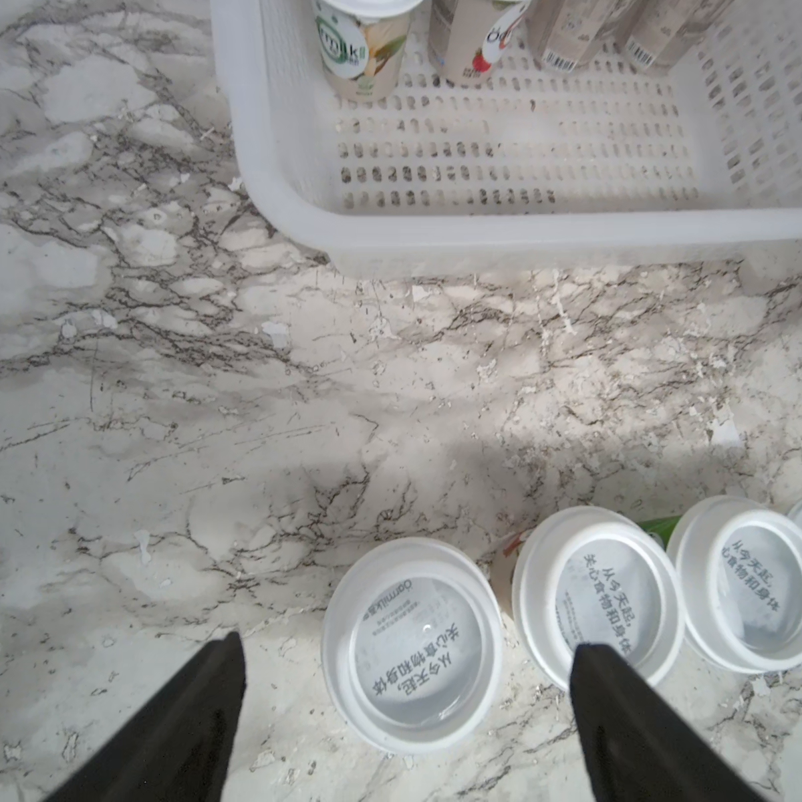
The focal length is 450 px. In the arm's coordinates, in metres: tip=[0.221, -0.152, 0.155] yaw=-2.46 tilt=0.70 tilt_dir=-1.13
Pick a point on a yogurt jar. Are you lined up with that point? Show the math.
Yogurt jar: pixel (584, 583)
Where the gripper would land, going straight down: (369, 600)
Offset right in the picture ~ 0.087 m
Offset up in the picture ~ 0.001 m
Picture right, in the arm's axes = (cos(yaw), sin(yaw)) = (cos(-2.46), sin(-2.46)) = (-0.777, -0.630)
Picture up, in the arm's axes = (-sin(yaw), cos(yaw)) = (0.630, -0.777)
Move = offset right * picture right + offset up * picture up = 0.087 * (-0.777, -0.630) + 0.001 * (0.630, -0.777) = (-0.067, -0.056) m
Goal = tip + move = (0.221, -0.152) + (-0.067, -0.056) = (0.154, -0.208) m
Distance to move = sqrt((-0.067)**2 + (-0.056)**2) = 0.087 m
Lined up (within 0.02 m)? 0.087 >= 0.02, so no
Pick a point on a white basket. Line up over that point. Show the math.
White basket: pixel (794, 138)
Where the gripper would land, going straight down: (369, 600)
Offset right in the picture ~ 0.245 m
Offset up in the picture ~ 0.224 m
Picture right, in the arm's axes = (cos(yaw), sin(yaw)) = (cos(-2.46), sin(-2.46)) = (-0.777, -0.630)
Picture up, in the arm's axes = (-sin(yaw), cos(yaw)) = (0.630, -0.777)
Move = offset right * picture right + offset up * picture up = 0.245 * (-0.777, -0.630) + 0.224 * (0.630, -0.777) = (-0.049, -0.328) m
Goal = tip + move = (0.221, -0.152) + (-0.049, -0.328) = (0.172, -0.480) m
Distance to move = sqrt((-0.049)**2 + (-0.328)**2) = 0.332 m
Lined up before the move (within 0.02 m)? 0.332 >= 0.02, so no
